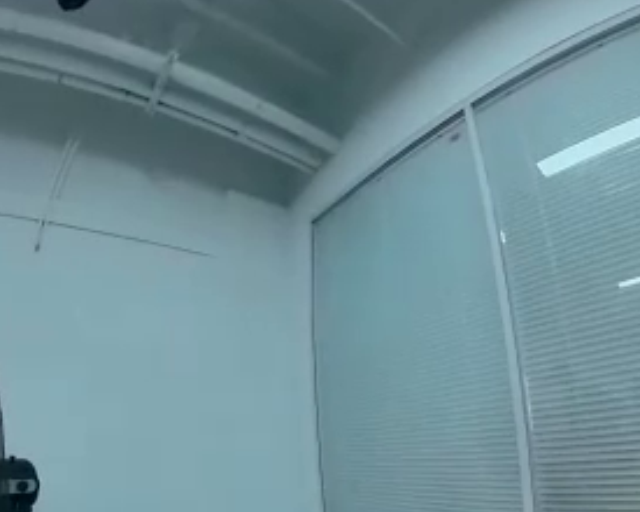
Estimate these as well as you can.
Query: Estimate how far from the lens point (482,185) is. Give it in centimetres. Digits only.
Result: 123.9
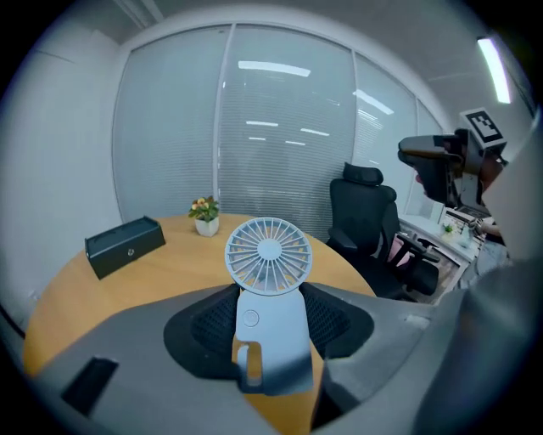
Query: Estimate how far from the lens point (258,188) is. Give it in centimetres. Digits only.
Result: 97.6
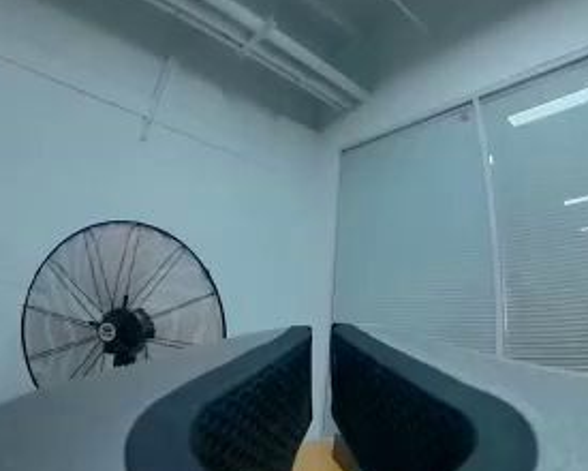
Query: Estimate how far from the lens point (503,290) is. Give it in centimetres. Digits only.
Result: 139.0
